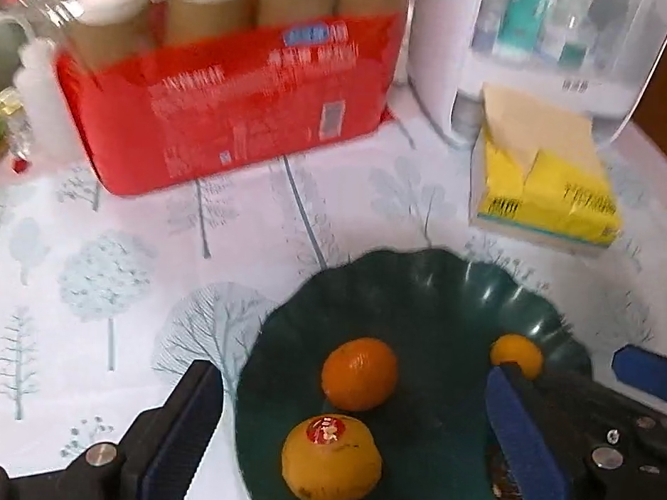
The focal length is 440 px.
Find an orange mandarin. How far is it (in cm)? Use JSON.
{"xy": [360, 373], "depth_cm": 24.2}
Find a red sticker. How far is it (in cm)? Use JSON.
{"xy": [326, 430], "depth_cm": 20.8}
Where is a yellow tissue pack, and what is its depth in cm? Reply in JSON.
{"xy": [548, 193], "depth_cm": 33.2}
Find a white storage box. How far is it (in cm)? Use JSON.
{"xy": [559, 8], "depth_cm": 36.3}
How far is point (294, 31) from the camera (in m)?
0.285
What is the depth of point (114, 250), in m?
0.321
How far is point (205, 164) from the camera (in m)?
0.360
